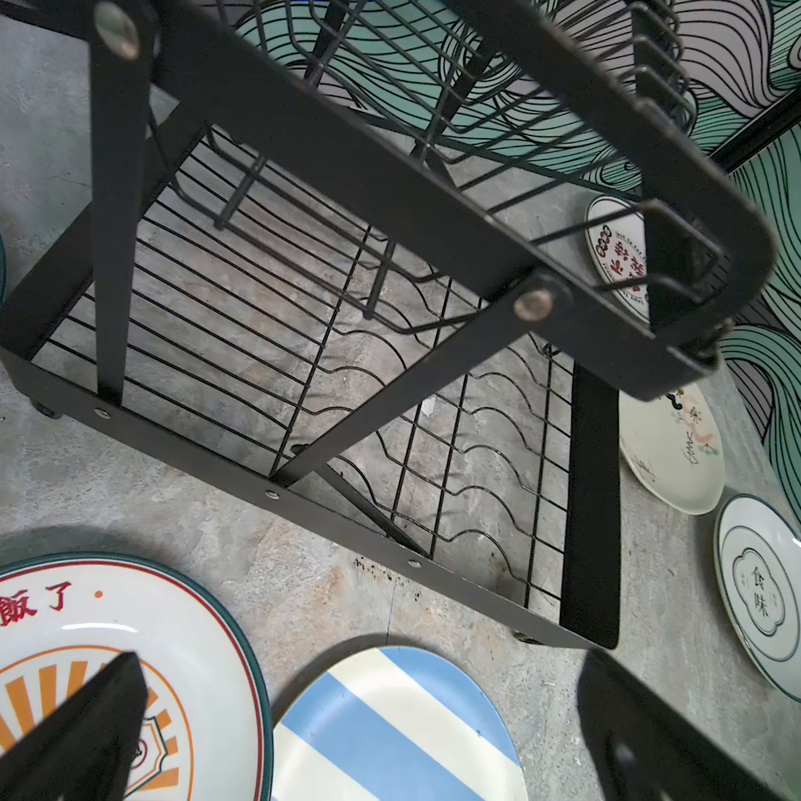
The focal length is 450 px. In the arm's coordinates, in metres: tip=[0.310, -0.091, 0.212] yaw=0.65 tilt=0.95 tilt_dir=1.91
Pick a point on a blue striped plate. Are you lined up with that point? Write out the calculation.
Blue striped plate: pixel (394, 727)
Going straight down, the gripper lands at: (223, 644)
Offset right in the image: about 0.116 m
Offset up in the image: about -0.048 m
Image right, in the arm's axes = (cos(yaw), sin(yaw)) = (cos(0.65), sin(0.65)) = (0.796, 0.605)
Image up, in the arm's axes = (-sin(yaw), cos(yaw)) = (-0.605, 0.796)
Move = offset right * image right + offset up * image up = 0.116 * (0.796, 0.605) + (-0.048) * (-0.605, 0.796) = (0.121, 0.032) m
Goal = tip + move = (0.310, -0.091) + (0.121, 0.032) = (0.431, -0.059) m
Length of the move = sqrt(0.121^2 + 0.032^2) = 0.125 m
Lined up (within 0.02 m)? 0.125 >= 0.02, so no
